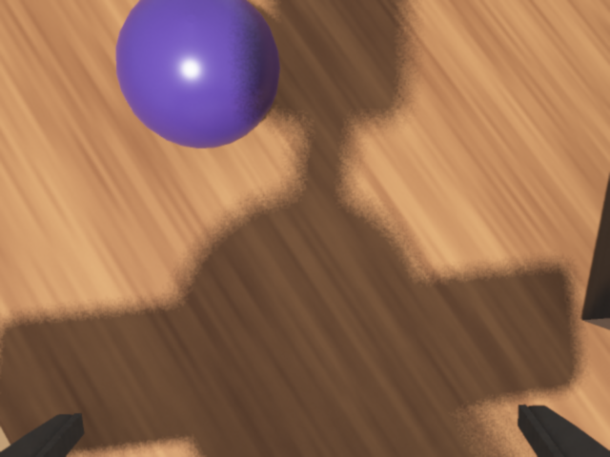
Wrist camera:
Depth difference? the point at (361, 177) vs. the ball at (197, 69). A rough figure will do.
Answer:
4 cm
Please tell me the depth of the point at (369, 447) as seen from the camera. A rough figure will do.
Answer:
13 cm
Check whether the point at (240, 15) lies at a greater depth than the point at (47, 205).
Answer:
no
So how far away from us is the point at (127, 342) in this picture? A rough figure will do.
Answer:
13 cm
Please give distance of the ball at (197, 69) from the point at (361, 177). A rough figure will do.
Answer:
6 cm
